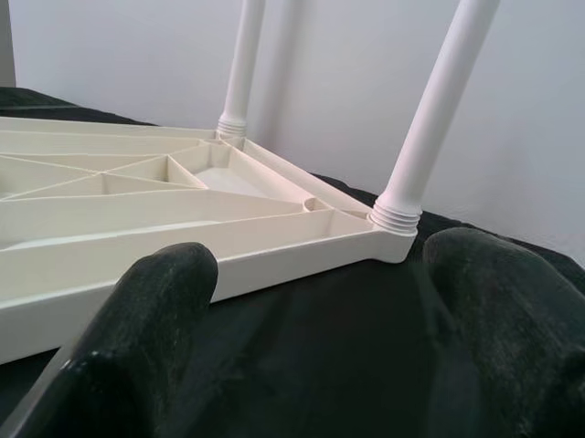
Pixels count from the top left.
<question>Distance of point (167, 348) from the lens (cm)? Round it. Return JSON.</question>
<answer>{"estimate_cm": 7}</answer>
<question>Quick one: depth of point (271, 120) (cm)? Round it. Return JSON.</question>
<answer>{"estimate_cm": 56}</answer>
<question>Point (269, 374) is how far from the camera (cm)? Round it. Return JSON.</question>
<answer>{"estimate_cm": 21}</answer>
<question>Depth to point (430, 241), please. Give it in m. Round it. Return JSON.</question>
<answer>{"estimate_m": 0.10}</answer>
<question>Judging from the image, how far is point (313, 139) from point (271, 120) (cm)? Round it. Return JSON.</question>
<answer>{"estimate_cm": 7}</answer>
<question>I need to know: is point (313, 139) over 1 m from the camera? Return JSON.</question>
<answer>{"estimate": false}</answer>
